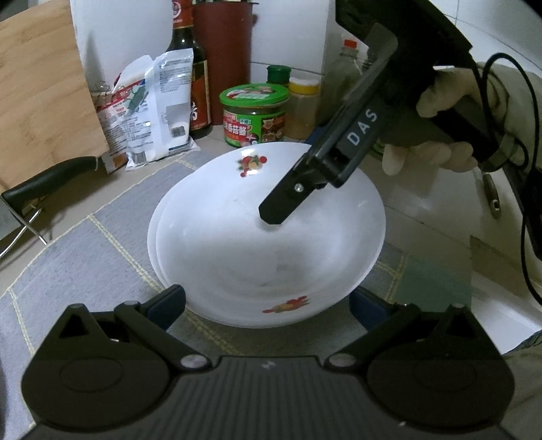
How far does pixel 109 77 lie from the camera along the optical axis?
0.286 m

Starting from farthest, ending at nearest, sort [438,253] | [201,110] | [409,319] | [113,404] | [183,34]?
[201,110] > [183,34] > [438,253] > [409,319] > [113,404]

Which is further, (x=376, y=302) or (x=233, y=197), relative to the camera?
(x=233, y=197)

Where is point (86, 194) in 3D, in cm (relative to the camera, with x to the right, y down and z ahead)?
(-25.2, -4.5, 28.2)

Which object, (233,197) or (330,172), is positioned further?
(233,197)

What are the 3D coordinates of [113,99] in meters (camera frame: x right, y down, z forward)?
(-0.222, -0.183, 0.280)

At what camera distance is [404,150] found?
16.3 cm

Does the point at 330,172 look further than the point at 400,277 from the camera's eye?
No

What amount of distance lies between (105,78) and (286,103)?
0.291 m

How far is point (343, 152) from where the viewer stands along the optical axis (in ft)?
0.352

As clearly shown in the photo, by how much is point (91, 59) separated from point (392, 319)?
0.469 m

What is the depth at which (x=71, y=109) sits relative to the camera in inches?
8.21

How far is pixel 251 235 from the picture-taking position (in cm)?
18.9

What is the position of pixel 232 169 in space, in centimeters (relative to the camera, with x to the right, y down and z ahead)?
(-3.2, -5.1, 22.2)

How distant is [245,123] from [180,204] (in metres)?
0.191

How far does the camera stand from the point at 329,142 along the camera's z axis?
0.108m

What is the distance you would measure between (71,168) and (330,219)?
0.275 metres

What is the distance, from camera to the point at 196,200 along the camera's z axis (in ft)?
0.649

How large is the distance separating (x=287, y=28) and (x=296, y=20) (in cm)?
2.4

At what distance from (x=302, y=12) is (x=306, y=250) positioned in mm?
387

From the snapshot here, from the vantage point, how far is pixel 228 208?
205mm

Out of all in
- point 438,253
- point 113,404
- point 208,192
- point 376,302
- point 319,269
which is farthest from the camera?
point 438,253

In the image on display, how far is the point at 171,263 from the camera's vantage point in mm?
151
